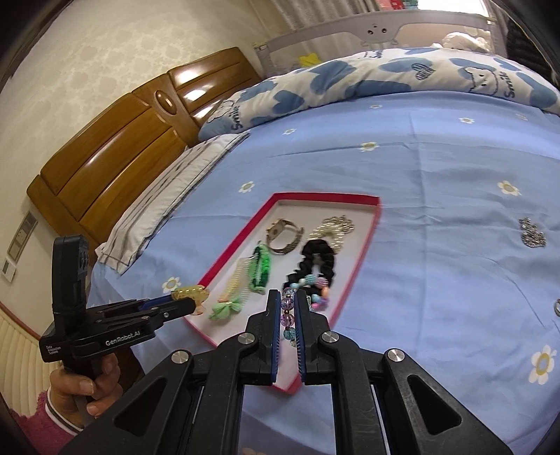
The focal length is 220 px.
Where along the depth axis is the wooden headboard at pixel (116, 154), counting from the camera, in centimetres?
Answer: Roughly 74.8 cm.
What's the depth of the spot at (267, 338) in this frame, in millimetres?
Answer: It's roughly 78 mm from the lens.
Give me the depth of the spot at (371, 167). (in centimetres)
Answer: The camera is 39.1 cm from the spot at (371, 167).
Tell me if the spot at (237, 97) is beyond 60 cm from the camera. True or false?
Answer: True
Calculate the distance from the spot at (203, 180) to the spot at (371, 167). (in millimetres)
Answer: About 580 mm apart.
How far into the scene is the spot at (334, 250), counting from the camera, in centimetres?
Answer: Roughly 29.1 cm.
